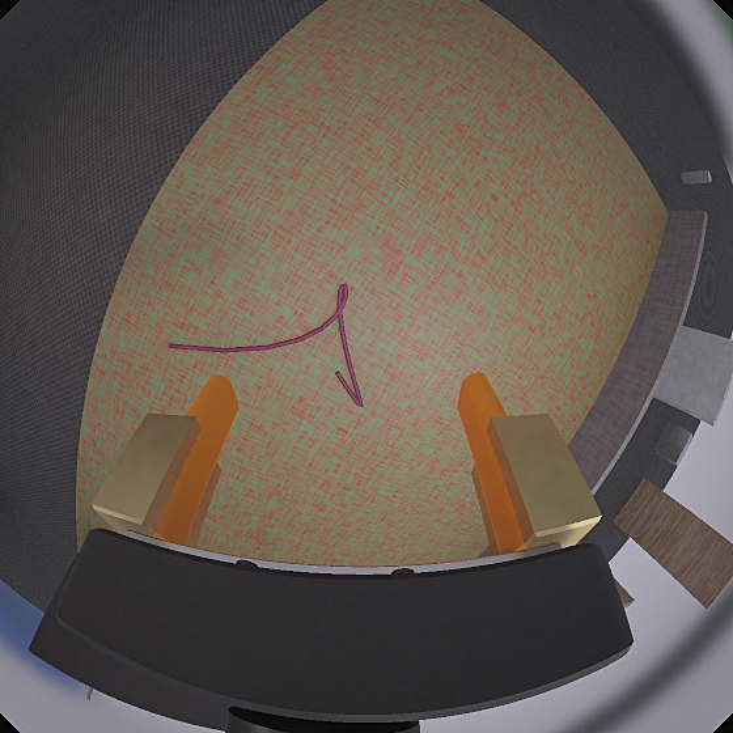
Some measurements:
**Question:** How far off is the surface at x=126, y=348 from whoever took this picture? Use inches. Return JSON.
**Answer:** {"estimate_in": 12.8}

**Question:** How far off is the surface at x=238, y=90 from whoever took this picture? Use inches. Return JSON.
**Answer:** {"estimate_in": 10.3}

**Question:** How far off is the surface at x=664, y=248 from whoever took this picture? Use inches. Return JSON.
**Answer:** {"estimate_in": 17.0}

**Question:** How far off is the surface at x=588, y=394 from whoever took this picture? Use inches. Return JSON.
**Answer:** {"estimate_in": 19.3}

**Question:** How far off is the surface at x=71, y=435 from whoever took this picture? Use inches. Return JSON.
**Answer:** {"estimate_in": 42.2}

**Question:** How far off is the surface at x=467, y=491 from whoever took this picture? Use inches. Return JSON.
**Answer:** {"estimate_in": 19.3}

